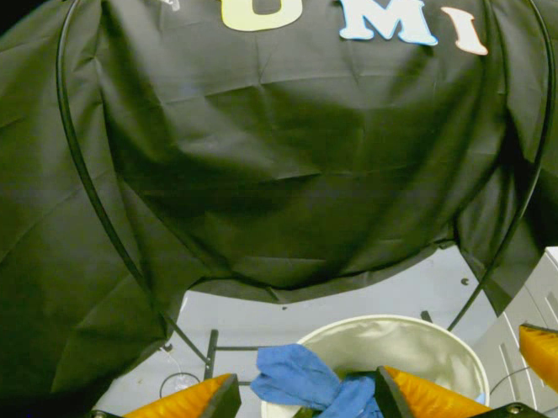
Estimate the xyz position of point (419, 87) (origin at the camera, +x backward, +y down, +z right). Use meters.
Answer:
(-0.734, -0.487, 0.455)

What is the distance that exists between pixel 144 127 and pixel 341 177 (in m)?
0.702

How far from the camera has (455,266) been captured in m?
1.065

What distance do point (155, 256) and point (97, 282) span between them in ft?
0.957

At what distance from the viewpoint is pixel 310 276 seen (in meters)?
1.110

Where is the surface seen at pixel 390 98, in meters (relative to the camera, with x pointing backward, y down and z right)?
(-0.757, -0.420, 0.350)

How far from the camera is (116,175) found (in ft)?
2.865

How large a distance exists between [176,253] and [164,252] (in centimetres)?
5.3

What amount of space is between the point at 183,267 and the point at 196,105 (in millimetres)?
755

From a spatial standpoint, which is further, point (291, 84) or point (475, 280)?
point (475, 280)

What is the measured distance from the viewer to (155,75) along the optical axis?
729 millimetres

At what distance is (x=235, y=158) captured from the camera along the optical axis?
0.841 meters

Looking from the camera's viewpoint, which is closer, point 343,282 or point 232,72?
point 232,72

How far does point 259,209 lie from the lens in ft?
3.094

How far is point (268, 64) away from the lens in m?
0.719

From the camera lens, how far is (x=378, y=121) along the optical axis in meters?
0.791

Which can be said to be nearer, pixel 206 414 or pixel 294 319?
pixel 206 414
